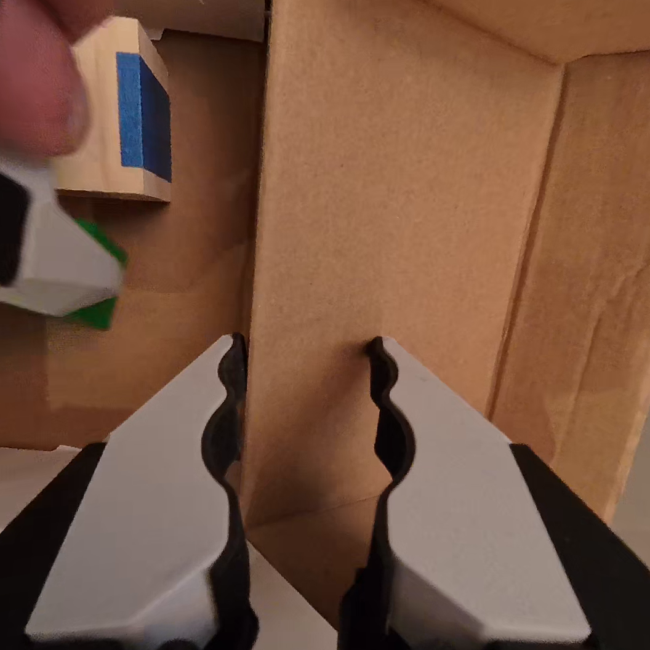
Question: How distant is the point at 35,214 from the point at 351,480? Report lengths in cm. No need to be exact.
Answer: 12 cm.

Question: Estimate how far from the lens the point at 37,222 is. Report lengths in cm. No need to be exact.
Answer: 8 cm.

Question: Is the point at 607,85 in excess of 10 cm from the lens? (yes/no)
Answer: Yes.

Question: Who's closer to the camera, the point at 351,480 or the point at 468,605?
Answer: The point at 468,605.

